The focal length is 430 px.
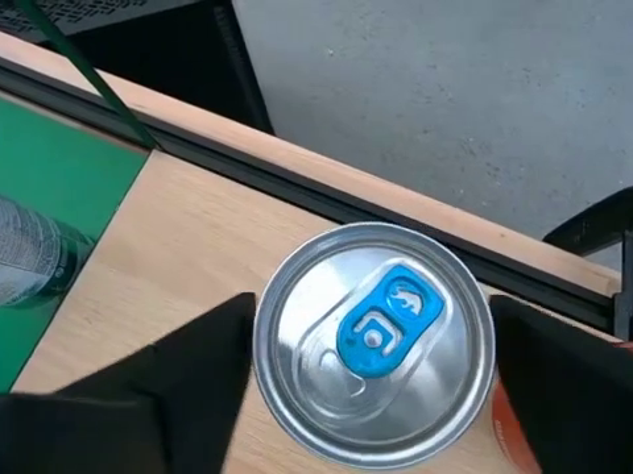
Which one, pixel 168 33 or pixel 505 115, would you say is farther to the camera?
pixel 505 115

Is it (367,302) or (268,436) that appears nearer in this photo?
(367,302)

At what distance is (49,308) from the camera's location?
10.49 inches

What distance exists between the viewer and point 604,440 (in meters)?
0.07

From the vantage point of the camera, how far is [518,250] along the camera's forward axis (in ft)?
0.78

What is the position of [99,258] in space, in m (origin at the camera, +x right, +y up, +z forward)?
(-0.120, -0.012, 0.242)

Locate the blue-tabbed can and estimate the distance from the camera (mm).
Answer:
[372,345], 85 mm

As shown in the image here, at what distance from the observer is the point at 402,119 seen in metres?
1.23

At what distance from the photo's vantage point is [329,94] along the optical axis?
1.28 meters

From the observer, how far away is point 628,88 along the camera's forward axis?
120.1 cm

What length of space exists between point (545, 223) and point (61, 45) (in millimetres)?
1180

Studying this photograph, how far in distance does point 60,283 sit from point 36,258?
0.088ft

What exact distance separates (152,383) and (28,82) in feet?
1.12

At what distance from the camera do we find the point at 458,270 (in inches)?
3.53

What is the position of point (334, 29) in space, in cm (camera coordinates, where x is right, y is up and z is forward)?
(5.7, 65.0, 133.9)

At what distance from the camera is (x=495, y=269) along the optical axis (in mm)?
234

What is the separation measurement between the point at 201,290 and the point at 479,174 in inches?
42.68

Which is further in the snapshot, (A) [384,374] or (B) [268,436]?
(B) [268,436]
